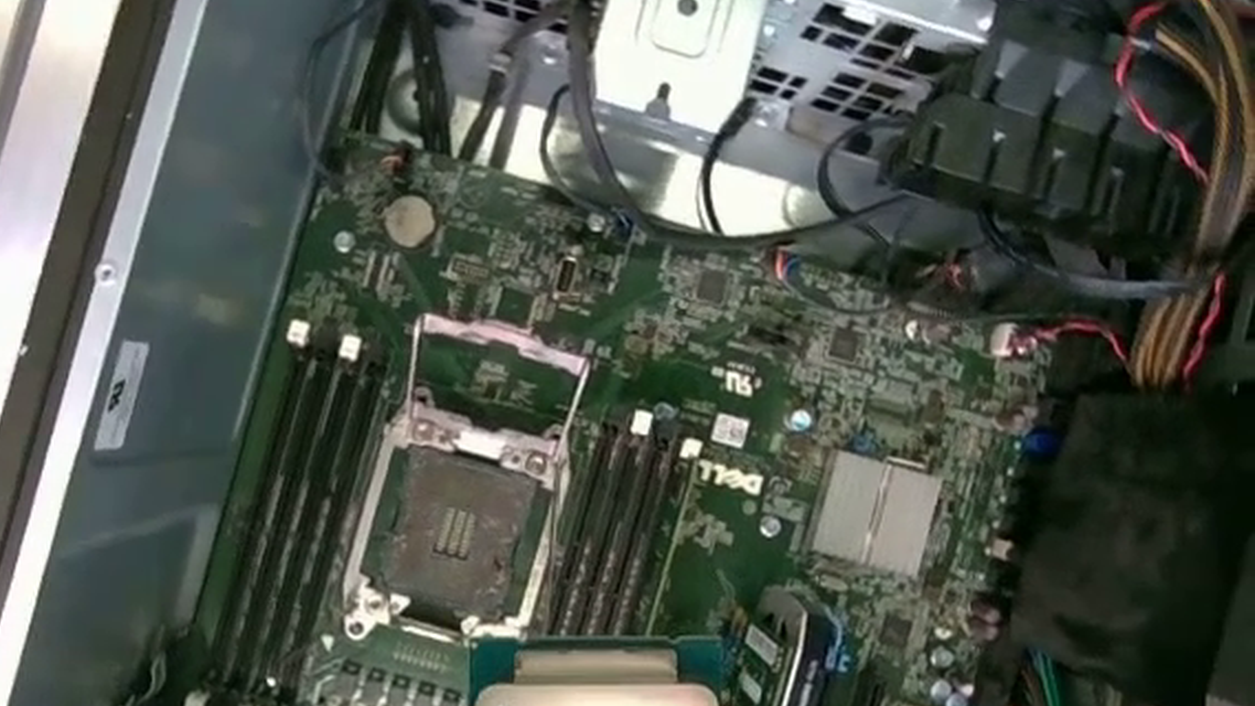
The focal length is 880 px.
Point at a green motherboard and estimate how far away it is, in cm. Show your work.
Position in the image: (537, 422)
Edge pixels: (234, 484), (972, 677)
Size in pixels = √((972 - 234)² + (677 - 484)²) = 763 px
Real size ≈ 30.7 cm
Distance from the camera = focal length × real size / size in pixels = 880 × 30.7 / 763 = 35.4 cm
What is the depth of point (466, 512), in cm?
34.7
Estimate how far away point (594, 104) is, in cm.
27.8
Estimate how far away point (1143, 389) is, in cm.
30.1
